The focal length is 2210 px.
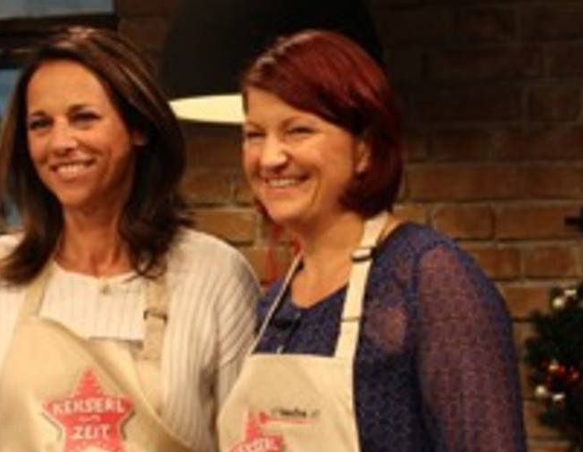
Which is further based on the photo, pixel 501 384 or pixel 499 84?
pixel 499 84

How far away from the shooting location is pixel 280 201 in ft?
8.71

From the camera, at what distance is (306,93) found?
104 inches

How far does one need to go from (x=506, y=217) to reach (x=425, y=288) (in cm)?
242

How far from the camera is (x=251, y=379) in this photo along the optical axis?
2650 mm

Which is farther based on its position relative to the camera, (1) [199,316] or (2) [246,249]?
(2) [246,249]

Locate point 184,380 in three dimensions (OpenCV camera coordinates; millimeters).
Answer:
(-135, 196, 2792)

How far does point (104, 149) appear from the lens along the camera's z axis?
281cm

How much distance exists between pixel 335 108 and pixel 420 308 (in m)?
0.27

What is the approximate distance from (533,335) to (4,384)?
2.29 m

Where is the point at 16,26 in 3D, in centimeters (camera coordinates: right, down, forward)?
(-68, -49, 541)

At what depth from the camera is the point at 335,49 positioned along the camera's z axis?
105 inches

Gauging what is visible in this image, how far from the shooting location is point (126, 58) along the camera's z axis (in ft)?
9.36

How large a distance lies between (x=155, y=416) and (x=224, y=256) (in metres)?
0.26

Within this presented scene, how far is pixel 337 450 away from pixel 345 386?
0.07 metres

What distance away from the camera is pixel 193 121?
492 cm

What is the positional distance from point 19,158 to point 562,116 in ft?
7.42

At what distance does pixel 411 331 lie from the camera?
257cm

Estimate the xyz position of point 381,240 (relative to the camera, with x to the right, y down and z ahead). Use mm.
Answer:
(107, 18, 2645)

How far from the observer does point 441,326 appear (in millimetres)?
2534
